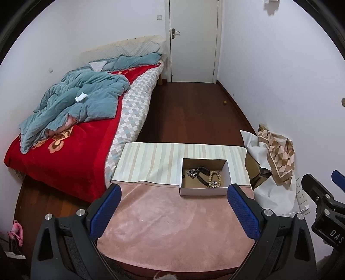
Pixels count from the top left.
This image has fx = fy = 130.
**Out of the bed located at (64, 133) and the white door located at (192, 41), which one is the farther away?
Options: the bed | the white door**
the white door

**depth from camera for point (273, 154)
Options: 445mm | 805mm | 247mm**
805mm

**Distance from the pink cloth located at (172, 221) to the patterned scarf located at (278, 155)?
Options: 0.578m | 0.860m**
0.860m

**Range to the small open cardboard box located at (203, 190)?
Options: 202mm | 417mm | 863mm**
417mm

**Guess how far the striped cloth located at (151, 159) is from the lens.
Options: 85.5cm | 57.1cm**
57.1cm

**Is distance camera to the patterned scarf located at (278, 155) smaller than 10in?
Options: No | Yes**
No

